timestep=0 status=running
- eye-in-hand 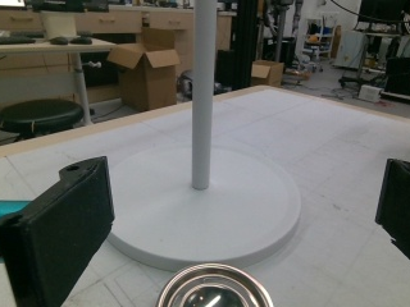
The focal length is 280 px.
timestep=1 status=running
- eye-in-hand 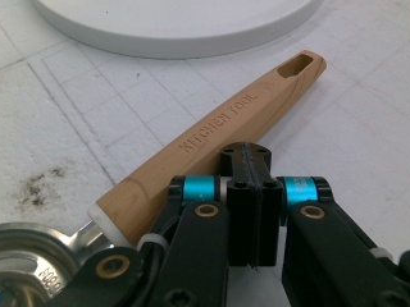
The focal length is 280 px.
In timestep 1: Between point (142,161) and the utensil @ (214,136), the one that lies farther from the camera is point (142,161).
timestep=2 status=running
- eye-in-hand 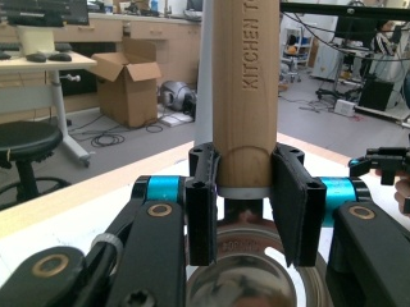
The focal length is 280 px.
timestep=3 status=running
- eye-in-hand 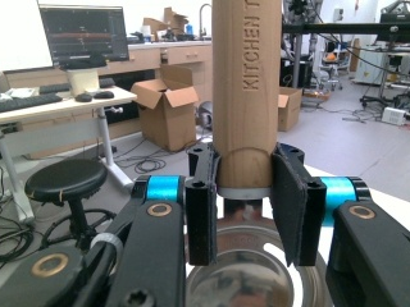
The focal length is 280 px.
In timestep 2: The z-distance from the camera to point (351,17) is 108.8 centimeters.
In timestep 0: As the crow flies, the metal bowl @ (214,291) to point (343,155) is 30.4 centimeters.
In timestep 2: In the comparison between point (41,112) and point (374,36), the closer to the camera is point (41,112).
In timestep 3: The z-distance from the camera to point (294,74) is 391.0 centimeters.
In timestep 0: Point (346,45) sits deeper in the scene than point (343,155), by 426.7 centimeters.
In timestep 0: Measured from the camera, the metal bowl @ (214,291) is 18.6 centimeters away.
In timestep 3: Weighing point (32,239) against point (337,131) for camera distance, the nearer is point (32,239).
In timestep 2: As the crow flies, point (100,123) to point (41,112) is 48.9 centimeters.
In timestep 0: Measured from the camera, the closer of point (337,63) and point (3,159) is point (3,159).
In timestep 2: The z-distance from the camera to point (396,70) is 336.2 centimeters.
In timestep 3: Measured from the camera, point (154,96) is 226.9 centimeters away.
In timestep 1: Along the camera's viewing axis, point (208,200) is 7.3 centimeters out.
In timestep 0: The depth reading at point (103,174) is 9.0 centimeters.
